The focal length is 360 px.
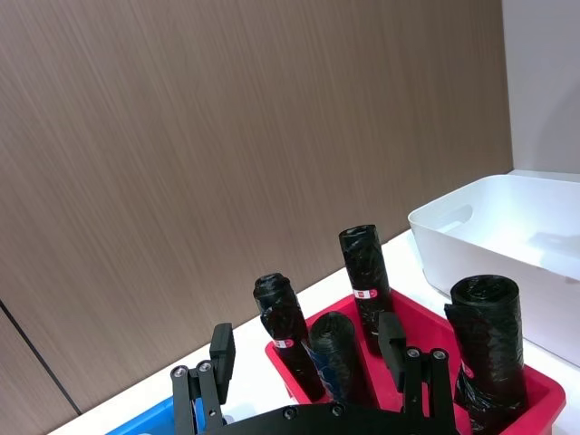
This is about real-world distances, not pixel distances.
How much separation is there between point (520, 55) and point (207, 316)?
0.80 metres

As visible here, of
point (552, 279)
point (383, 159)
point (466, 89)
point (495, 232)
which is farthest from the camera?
point (466, 89)

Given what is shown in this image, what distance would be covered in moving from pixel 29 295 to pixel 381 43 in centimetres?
66.1

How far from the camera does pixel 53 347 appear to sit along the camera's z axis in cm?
47.4

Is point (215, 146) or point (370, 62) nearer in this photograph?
point (215, 146)

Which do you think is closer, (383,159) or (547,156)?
(383,159)

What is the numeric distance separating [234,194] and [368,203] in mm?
265

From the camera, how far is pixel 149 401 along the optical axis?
49.1cm

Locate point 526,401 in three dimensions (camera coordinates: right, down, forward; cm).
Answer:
(18.6, 15.0, 28.1)

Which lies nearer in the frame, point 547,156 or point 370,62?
point 370,62

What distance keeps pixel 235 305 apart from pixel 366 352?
233 mm

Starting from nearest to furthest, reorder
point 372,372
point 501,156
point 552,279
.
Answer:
point 552,279
point 372,372
point 501,156

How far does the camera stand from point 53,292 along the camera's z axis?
18.25 inches

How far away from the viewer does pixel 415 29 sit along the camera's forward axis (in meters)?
0.65

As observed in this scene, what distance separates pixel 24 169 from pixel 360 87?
0.51 meters

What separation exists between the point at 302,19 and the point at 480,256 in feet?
1.41

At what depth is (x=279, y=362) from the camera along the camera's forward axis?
386mm

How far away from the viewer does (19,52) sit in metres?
0.41

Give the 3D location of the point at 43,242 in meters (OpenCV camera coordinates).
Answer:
(-0.315, 0.037, 0.450)

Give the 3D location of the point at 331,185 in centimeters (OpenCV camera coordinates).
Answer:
(7.0, -4.9, 63.3)

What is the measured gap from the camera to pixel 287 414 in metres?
0.13

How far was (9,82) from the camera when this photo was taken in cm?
40.9

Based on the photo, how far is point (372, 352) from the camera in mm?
438
